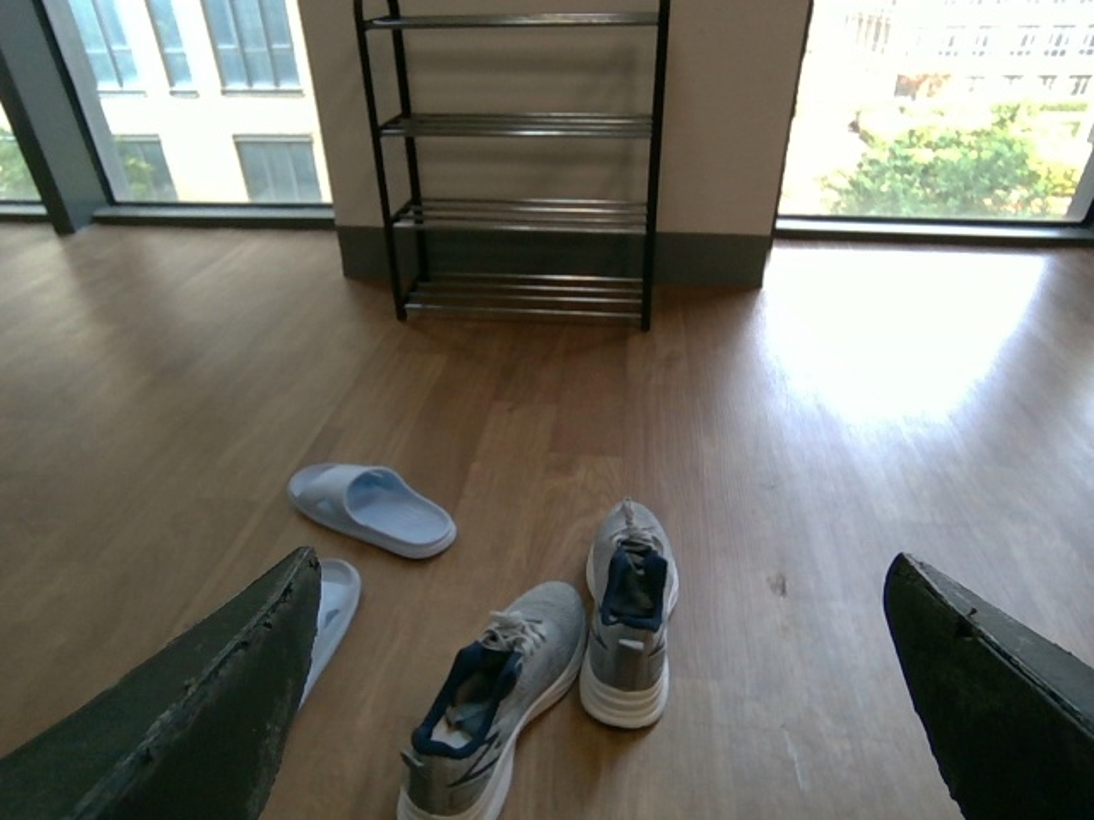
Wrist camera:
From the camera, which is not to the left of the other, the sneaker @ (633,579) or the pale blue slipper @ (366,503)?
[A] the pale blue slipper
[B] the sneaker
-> B
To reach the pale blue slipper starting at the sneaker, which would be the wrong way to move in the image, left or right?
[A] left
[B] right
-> B
